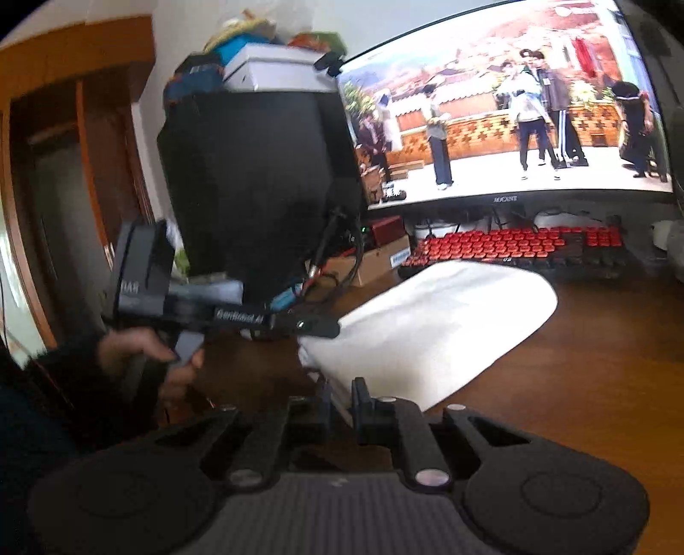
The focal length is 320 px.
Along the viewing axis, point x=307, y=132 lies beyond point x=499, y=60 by 0.232 m.
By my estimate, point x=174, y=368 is 0.237 m from the camera.
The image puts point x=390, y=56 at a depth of 0.461 m.
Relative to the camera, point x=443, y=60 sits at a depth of 0.402 m.
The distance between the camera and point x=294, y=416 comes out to 0.096 m.
